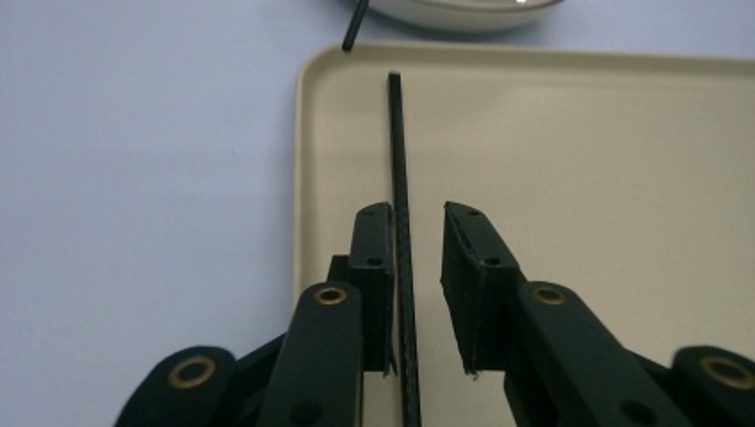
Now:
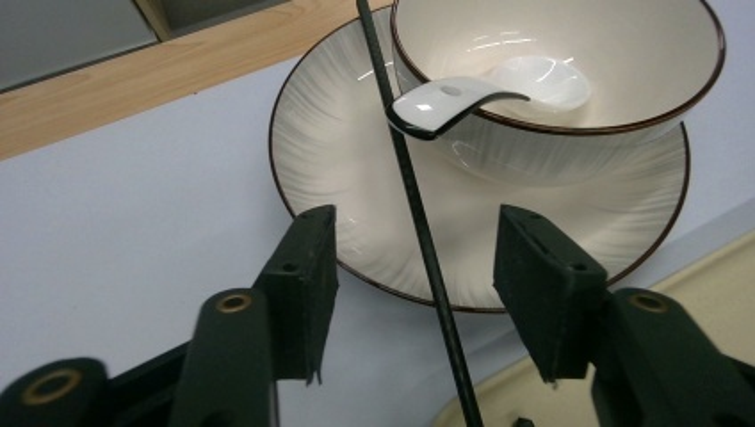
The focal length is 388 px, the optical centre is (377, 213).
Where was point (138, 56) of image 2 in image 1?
out of view
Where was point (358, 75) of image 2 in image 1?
out of view
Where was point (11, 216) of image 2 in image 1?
out of view
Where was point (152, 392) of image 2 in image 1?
on the gripper
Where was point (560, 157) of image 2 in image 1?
out of view
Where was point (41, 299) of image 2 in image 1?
out of view
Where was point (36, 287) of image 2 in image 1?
out of view
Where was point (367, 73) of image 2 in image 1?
out of view
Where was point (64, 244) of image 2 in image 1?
out of view
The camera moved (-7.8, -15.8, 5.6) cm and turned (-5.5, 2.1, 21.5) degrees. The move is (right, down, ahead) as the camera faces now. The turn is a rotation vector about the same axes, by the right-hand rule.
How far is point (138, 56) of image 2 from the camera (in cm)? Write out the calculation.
In image 1: out of view, so can't triangulate
Estimated depth ~ 29.1 cm
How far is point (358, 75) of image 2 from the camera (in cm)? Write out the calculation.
In image 1: out of view, so can't triangulate
Estimated depth ~ 21.3 cm
